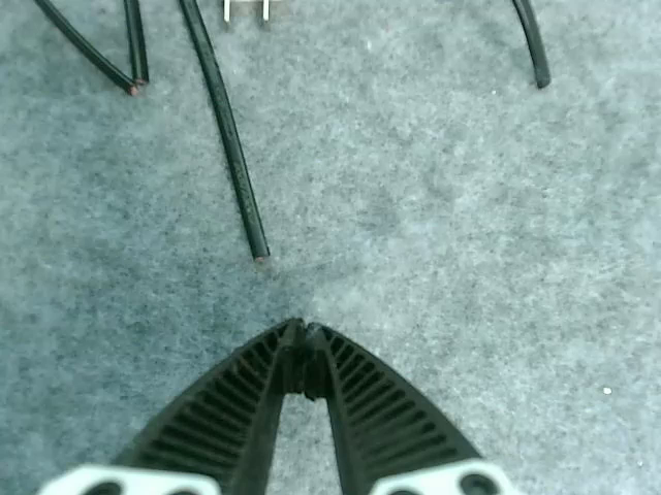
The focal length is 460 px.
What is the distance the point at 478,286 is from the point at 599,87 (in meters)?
0.081

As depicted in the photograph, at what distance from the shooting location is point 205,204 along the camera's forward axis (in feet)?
0.474

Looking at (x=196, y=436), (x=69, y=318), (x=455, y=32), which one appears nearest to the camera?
(x=196, y=436)

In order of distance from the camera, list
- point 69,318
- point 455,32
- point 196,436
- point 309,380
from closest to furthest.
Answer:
point 196,436, point 309,380, point 69,318, point 455,32

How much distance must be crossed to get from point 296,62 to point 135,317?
0.095 m

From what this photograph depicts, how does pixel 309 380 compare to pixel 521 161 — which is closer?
pixel 309 380

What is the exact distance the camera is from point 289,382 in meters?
0.111

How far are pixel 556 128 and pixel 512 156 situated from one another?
0.060ft

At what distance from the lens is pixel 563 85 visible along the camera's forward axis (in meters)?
0.158

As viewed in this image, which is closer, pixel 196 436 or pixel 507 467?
pixel 196 436

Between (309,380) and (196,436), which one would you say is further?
(309,380)

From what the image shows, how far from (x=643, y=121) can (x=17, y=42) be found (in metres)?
0.208

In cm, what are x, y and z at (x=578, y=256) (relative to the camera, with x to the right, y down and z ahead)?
(7.5, 0.3, 14.9)

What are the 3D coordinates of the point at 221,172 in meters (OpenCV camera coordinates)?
(-0.038, -0.024, 0.146)

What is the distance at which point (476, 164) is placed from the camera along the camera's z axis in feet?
0.498

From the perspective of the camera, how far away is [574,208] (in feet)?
0.497

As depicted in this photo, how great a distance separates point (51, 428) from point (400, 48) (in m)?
0.158

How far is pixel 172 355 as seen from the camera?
0.137m

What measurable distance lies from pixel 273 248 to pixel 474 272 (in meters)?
0.063

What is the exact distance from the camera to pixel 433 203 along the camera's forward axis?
0.488ft

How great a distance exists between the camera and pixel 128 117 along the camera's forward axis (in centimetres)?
14.7

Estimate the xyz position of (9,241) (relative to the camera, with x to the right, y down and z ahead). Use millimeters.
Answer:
(-99, -2, 139)

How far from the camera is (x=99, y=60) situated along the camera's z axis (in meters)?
0.146
